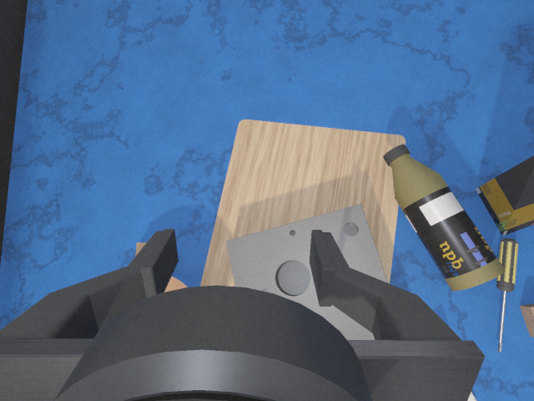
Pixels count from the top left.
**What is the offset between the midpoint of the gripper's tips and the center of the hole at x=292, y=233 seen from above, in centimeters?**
4.0 centimetres

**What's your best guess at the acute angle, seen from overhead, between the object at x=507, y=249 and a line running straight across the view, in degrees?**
76 deg

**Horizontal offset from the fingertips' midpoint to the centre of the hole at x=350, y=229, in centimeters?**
8.5 centimetres

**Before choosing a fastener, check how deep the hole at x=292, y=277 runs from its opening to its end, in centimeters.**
2.6 centimetres

